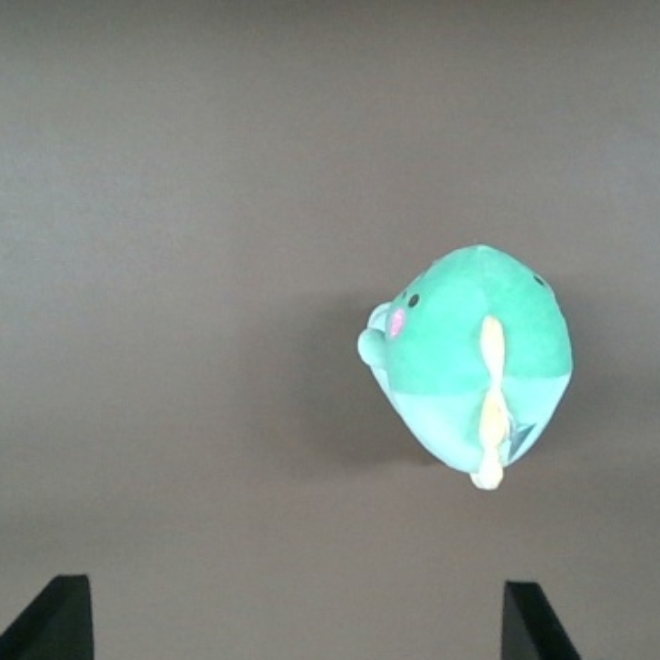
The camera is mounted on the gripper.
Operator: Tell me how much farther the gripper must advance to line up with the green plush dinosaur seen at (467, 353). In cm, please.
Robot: Approximately 20.4 centimetres
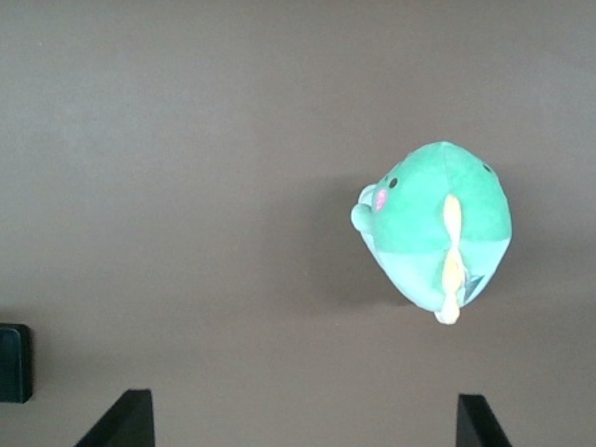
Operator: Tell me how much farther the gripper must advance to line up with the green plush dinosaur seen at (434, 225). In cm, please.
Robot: Approximately 19.9 centimetres
